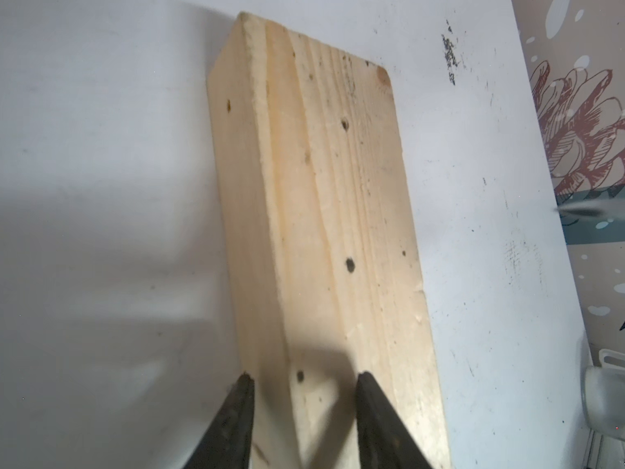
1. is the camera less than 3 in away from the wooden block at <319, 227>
no
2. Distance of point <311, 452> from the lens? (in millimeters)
Looks like 80 mm.
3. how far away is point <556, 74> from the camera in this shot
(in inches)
Around 18.9 in.
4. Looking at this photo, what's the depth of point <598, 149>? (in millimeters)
Looks like 462 mm.
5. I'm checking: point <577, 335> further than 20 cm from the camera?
yes
